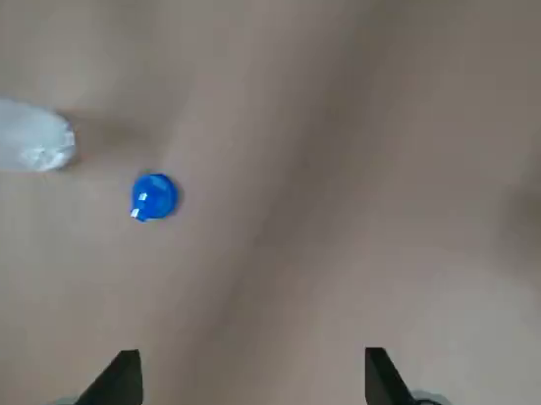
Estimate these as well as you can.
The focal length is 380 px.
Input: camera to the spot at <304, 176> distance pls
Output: 19.7in
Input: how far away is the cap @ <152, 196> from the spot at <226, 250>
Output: 4.8in
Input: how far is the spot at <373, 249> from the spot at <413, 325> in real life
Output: 4.5in
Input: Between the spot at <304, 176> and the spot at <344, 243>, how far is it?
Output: 4.0in
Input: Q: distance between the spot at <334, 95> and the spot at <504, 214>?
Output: 10.1in
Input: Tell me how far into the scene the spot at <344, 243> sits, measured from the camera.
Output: 19.6in
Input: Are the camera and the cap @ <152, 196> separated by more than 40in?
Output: no
